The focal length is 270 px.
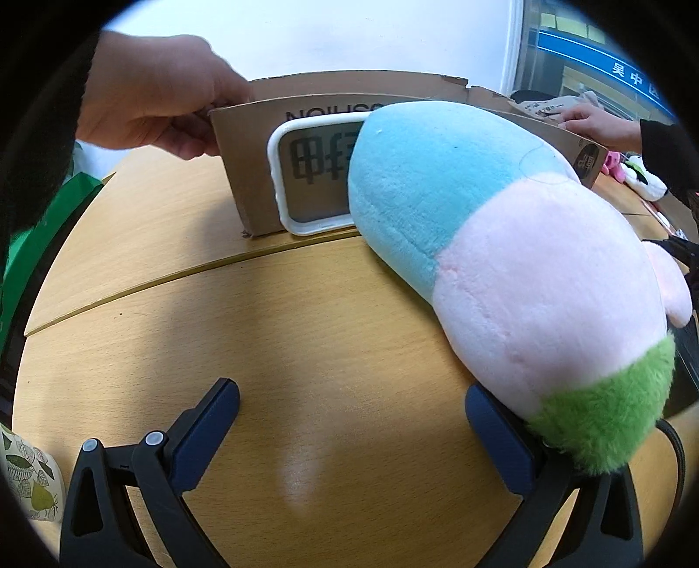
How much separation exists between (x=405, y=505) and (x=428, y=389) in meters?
0.050

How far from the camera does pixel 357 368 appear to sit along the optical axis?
0.112 m

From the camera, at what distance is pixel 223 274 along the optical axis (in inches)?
5.72

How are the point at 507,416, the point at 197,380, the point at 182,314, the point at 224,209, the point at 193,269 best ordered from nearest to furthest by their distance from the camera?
the point at 507,416 < the point at 197,380 < the point at 182,314 < the point at 193,269 < the point at 224,209

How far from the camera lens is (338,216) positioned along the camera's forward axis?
16.3cm

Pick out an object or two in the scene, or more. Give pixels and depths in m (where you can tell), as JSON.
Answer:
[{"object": "pig plush toy", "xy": [502, 270]}, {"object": "green bag", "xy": [40, 236]}, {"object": "cardboard box", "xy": [248, 174], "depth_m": 0.131}, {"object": "white-framed digital clock", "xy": [306, 174]}]

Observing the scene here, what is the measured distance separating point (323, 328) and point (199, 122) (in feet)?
0.474

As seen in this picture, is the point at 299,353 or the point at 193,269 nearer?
the point at 299,353

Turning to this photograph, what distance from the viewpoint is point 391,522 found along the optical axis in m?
0.075

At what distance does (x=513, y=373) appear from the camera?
2.61 inches

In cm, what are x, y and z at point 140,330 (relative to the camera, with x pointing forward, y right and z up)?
(12.3, -12.4, -1.7)

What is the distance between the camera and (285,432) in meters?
0.096

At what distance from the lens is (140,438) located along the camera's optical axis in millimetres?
88

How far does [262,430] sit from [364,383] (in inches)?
1.84

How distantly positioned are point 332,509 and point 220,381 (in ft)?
0.219

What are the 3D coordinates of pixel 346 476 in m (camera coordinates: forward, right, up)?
(0.086, -0.002, -0.066)

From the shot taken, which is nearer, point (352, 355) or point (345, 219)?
point (352, 355)

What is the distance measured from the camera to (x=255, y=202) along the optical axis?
5.78 inches
